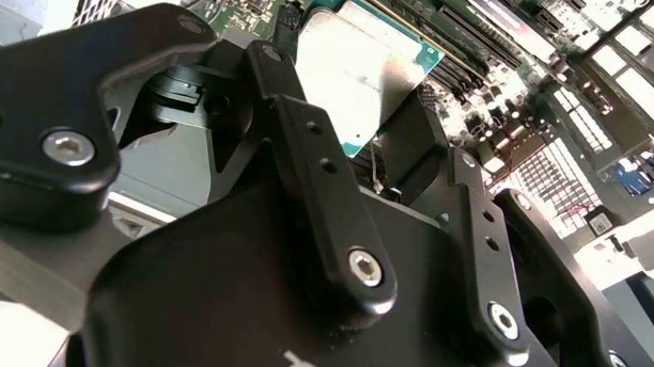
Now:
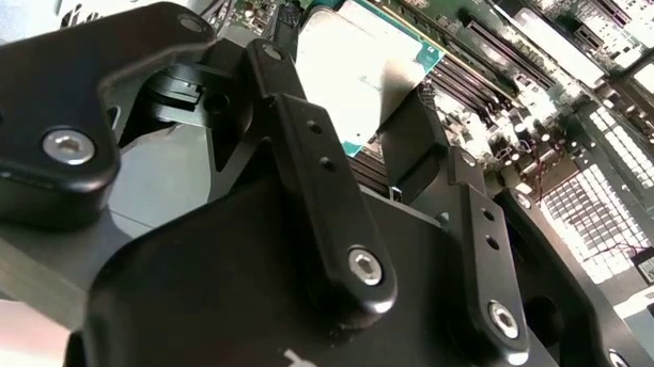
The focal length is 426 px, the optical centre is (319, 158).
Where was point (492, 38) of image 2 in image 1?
[463, 23]
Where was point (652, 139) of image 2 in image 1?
[604, 110]
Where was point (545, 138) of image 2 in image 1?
[515, 115]
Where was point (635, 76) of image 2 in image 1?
[593, 57]
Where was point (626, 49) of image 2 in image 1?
[585, 32]
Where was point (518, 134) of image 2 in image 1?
[491, 112]
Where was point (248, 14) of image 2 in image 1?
[242, 0]
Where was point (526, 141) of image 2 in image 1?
[497, 118]
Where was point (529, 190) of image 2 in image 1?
[502, 164]
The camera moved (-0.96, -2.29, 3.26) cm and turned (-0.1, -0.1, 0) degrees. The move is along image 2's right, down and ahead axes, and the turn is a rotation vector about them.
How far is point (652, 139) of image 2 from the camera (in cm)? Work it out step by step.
Match in image 1: (604, 110)
Lens distortion: too large to triangulate
Depth by eye ≈ 27.7 cm
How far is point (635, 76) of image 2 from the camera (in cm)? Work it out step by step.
Match in image 1: (593, 57)
Lens distortion: small
Without the rotation = (593, 57) rotated by (0.1, 0.1, 0) degrees = (594, 56)
Parallax in x = 594 - 635 = -41 px
Pixels from centre = 594 - 319 = 275 px
Depth = (focal length × move right - pixels from centre × move ahead) / parallax = (426 × (-0.96) - 275 × 3.26) / (-41) = (-408.96 - 896.5) / (-41) = -1305.46 / (-41) = 31.8 cm
